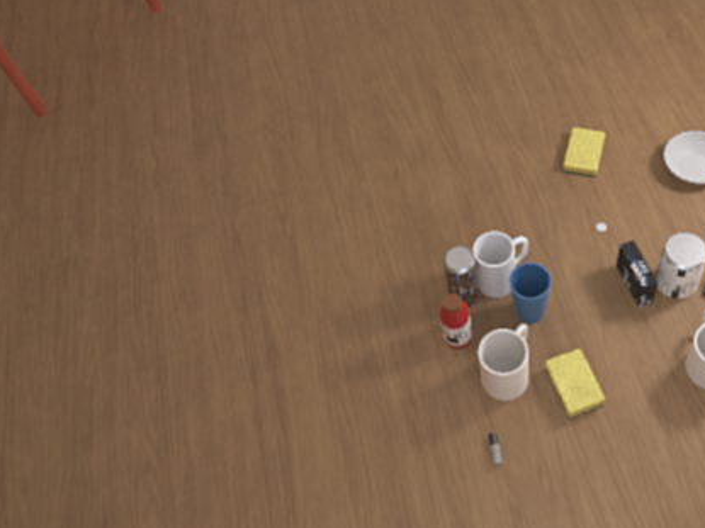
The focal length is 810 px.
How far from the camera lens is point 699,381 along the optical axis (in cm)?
127.9

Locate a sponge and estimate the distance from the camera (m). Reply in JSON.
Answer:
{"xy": [583, 151], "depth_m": 1.547}

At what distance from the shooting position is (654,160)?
153.5 cm

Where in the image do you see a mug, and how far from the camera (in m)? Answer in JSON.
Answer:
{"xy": [505, 359], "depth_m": 1.378}

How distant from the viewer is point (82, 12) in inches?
81.42

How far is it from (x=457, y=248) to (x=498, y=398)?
0.848ft

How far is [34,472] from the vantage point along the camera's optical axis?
144.4 cm

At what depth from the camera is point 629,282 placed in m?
1.38

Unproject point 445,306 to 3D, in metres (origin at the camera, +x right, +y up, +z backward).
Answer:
(0.154, -0.069, -1.312)

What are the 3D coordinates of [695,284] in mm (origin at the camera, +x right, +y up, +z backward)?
(593, -37, -1340)

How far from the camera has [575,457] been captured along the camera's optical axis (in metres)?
1.27

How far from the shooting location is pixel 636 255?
135.2 centimetres

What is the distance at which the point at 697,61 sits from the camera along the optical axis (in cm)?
164.5

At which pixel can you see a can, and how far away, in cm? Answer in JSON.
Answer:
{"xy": [461, 274], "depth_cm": 133.9}

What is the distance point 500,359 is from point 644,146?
21.54 inches
